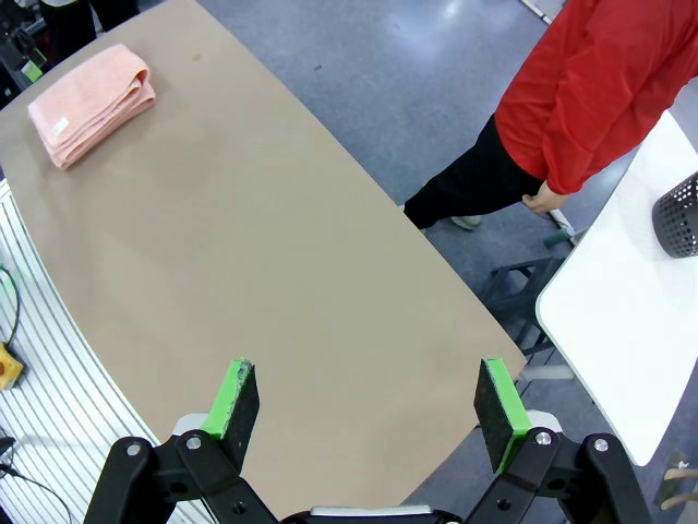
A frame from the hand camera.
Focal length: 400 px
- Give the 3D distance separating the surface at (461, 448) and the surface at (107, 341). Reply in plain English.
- Approximately 1.546 meters.
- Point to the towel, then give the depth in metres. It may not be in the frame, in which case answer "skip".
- (91, 103), 0.625 meters
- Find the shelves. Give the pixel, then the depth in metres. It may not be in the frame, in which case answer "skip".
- skip
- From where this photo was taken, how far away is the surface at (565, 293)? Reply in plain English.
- About 0.795 meters from the camera.
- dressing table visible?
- No.
